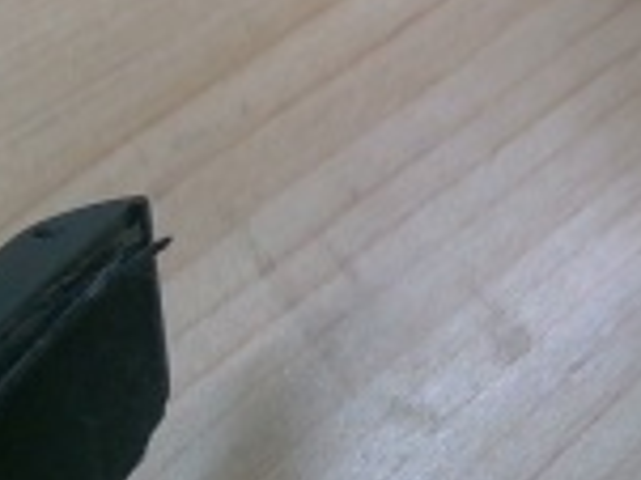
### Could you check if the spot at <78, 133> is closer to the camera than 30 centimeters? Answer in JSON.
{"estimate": true}

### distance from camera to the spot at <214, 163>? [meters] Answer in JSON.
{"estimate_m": 0.144}

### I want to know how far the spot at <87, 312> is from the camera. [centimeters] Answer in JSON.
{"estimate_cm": 8.4}

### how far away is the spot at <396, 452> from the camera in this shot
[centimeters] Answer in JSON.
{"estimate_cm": 12.4}

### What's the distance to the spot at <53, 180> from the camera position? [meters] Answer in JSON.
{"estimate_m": 0.147}

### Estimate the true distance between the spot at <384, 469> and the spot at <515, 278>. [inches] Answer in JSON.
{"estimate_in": 1.2}

